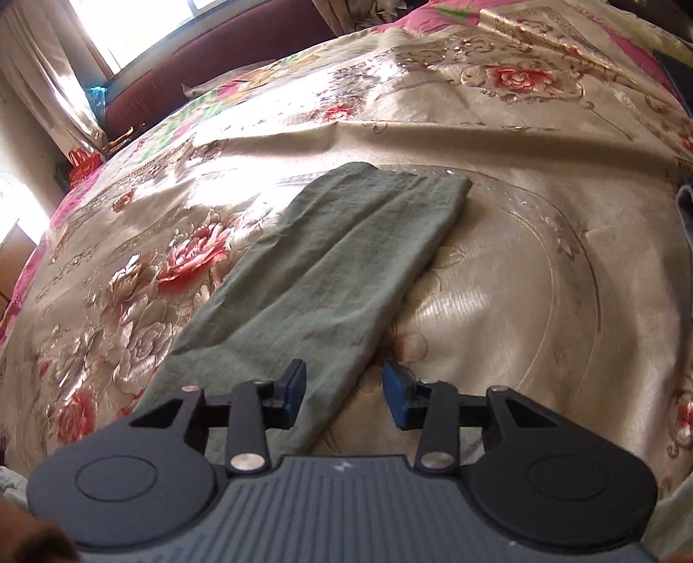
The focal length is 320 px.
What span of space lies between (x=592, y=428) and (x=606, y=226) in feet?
0.47

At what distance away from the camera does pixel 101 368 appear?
25.4 centimetres

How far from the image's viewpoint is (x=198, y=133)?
0.56m

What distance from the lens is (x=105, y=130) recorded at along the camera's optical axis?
157.2 centimetres

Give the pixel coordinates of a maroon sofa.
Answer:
(225, 56)

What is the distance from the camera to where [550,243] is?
0.581ft

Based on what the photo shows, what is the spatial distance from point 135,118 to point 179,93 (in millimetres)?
357

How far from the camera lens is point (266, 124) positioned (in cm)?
45.6

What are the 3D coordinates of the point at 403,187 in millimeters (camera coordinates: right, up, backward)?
(50, 84, -248)

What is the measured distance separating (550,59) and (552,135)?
23.9 cm

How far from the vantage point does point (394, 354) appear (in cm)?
17.4

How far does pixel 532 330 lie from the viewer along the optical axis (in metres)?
0.15

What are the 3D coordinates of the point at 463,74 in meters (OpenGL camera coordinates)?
(0.175, 0.315, -0.366)

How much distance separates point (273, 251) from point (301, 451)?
14.8cm

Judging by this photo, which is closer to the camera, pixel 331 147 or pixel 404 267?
pixel 404 267

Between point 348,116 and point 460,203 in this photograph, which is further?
point 348,116

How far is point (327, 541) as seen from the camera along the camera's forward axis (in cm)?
3.7

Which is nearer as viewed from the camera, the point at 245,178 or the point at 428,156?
the point at 428,156
